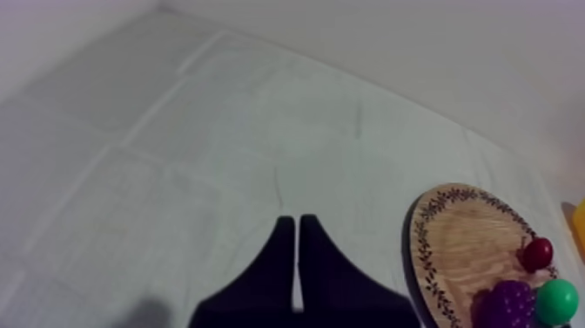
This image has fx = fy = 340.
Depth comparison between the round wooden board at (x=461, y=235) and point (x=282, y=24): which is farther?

Point (x=282, y=24) is further away.

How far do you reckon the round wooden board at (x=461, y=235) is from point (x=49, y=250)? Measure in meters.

Around 0.480 m.

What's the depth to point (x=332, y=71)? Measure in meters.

Roughly 0.636 m.

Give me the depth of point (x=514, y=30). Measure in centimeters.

The depth is 50.3 cm.

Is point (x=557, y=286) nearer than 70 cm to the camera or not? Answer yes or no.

yes

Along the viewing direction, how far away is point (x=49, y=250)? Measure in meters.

Approximately 0.254 m.

